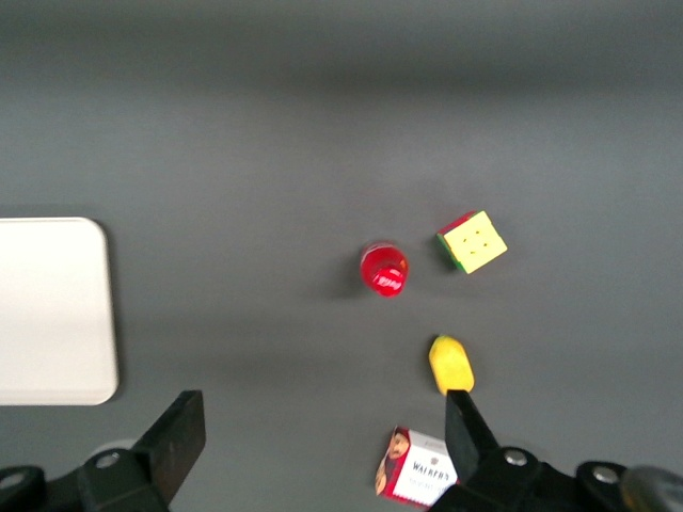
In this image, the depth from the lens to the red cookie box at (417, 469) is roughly 54.7cm.
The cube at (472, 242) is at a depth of 49.8cm.
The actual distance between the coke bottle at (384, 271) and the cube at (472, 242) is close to 17.0cm.
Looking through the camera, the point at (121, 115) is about 54.7cm away.
